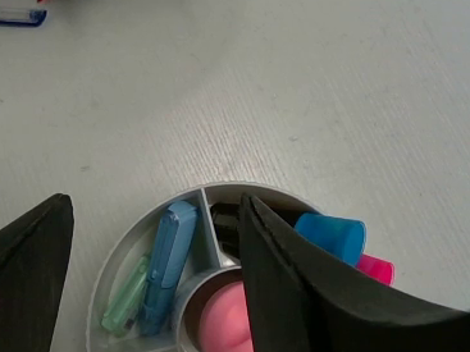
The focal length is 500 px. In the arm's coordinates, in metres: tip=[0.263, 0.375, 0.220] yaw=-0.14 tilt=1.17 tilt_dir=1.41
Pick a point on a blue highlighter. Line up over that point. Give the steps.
Blue highlighter: at (177, 227)
Where the gripper would land: (155, 249)
Gap right in the picture ≈ 0.012 m
Gap up in the picture ≈ 0.011 m
Picture right, in the arm's axes = (cos(yaw), sin(yaw)) = (cos(-0.14), sin(-0.14)) = (0.990, -0.140)
Picture up, in the arm's axes = (-sin(yaw), cos(yaw)) = (0.140, 0.990)
Move = gap right · picture right + gap up · picture up = 0.012 · (0.990, -0.140) + 0.011 · (0.140, 0.990) = (0.013, 0.009) m
Target = tip + move = (0.263, 0.375) + (0.013, 0.009) = (0.276, 0.384) m
Distance to move = √(0.013² + 0.009²) = 0.016 m
Lined up to begin with (within 0.02 m)? 0.016 < 0.02, so yes
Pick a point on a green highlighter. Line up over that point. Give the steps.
Green highlighter: at (119, 316)
Where the gripper would land: (155, 249)
Gap right in the picture ≈ -0.019 m
Gap up in the picture ≈ -0.036 m
Picture right, in the arm's axes = (cos(yaw), sin(yaw)) = (cos(-0.14), sin(-0.14)) = (0.990, -0.140)
Picture up, in the arm's axes = (-sin(yaw), cos(yaw)) = (0.140, 0.990)
Move = gap right · picture right + gap up · picture up = -0.019 · (0.990, -0.140) + (-0.036) · (0.140, 0.990) = (-0.024, -0.033) m
Target = tip + move = (0.263, 0.375) + (-0.024, -0.033) = (0.239, 0.342) m
Distance to move = √((-0.024)² + (-0.033)²) = 0.041 m
Lined up to begin with (within 0.02 m)? 0.041 ≥ 0.02, so no
